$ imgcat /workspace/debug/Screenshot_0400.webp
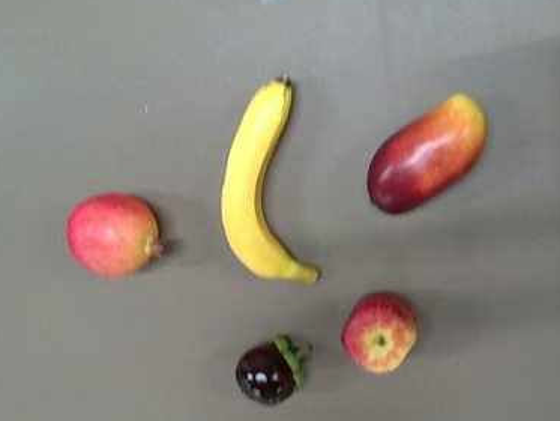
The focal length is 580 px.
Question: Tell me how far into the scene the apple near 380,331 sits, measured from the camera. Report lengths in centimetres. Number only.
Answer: 51.1

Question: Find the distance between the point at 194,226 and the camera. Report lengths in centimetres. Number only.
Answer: 59.5

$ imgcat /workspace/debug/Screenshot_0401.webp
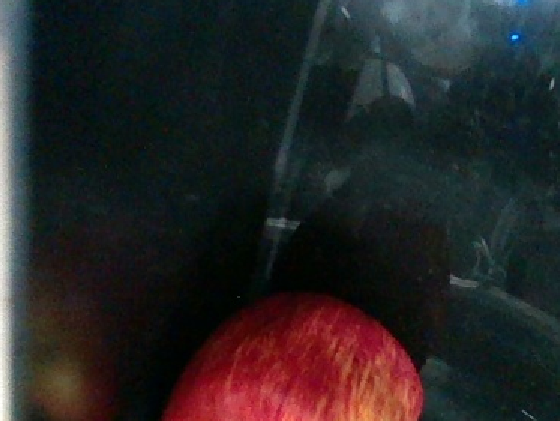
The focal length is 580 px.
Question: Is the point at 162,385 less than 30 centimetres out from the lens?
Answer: yes

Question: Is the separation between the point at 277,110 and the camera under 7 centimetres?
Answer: no

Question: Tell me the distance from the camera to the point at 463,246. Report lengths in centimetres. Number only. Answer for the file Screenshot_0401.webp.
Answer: 17.4

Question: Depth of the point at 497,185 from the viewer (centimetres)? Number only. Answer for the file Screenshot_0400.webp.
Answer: 52.5

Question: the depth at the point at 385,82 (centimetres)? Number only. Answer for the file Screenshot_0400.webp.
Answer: 52.9

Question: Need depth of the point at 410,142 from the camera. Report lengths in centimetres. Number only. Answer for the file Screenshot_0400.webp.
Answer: 48.2

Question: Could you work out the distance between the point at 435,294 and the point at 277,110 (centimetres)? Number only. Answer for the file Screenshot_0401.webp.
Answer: 7.7

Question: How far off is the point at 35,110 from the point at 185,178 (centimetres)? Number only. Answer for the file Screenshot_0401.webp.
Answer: 4.8

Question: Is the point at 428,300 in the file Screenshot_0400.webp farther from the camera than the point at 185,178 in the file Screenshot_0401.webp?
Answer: yes

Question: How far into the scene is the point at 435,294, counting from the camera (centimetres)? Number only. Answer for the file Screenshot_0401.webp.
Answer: 18.4

